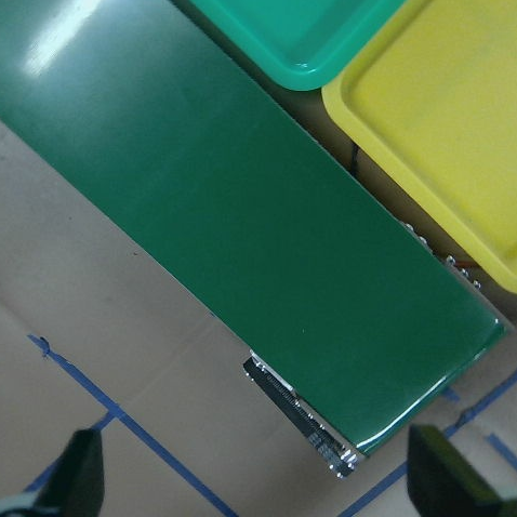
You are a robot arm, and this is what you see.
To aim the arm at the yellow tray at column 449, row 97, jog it 0.183 m to the right and 0.168 m up.
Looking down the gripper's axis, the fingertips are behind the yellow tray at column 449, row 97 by 0.274 m.
